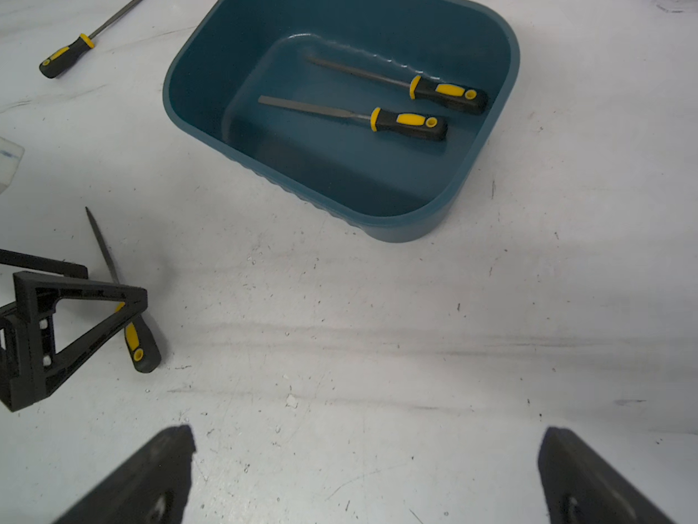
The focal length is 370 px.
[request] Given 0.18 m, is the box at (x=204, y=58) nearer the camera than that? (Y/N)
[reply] N
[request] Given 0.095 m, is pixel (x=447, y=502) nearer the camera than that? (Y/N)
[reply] N
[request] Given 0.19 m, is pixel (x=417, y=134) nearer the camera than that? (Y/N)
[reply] N
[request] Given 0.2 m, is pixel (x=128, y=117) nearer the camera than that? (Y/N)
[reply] N
